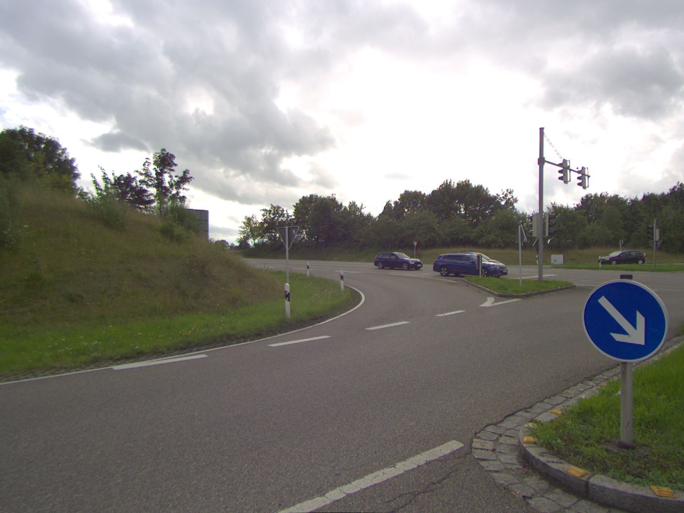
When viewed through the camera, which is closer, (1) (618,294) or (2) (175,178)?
(1) (618,294)

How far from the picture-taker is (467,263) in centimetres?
2687

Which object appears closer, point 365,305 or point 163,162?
point 365,305

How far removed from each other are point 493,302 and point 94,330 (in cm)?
1176

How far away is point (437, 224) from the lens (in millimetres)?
65707

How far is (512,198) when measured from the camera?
2976 inches

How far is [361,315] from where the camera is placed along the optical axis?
1220 centimetres

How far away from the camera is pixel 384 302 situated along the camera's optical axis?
49.4 feet

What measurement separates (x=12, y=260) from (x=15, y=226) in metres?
2.33

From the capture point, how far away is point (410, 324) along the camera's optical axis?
10.4 meters

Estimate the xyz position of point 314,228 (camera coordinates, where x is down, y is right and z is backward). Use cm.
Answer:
(-473, -468, -7267)

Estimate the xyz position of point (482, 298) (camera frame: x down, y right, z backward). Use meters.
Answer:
(1.46, 5.10, -15.32)

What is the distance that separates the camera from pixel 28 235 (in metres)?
12.7

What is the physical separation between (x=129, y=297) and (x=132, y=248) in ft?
11.4

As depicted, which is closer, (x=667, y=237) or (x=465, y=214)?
(x=667, y=237)

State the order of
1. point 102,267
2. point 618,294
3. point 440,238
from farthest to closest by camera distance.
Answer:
1. point 440,238
2. point 102,267
3. point 618,294

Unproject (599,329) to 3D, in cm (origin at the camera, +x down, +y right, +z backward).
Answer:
(55, 204, -334)

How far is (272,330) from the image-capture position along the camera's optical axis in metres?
10.1

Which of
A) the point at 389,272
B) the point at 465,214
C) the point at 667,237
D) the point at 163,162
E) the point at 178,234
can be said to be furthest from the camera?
the point at 465,214

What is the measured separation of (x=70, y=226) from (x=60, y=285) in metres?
4.04

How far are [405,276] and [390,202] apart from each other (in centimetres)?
5519

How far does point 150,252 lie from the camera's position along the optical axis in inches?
608

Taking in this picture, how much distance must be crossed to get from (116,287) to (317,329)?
6.49 m
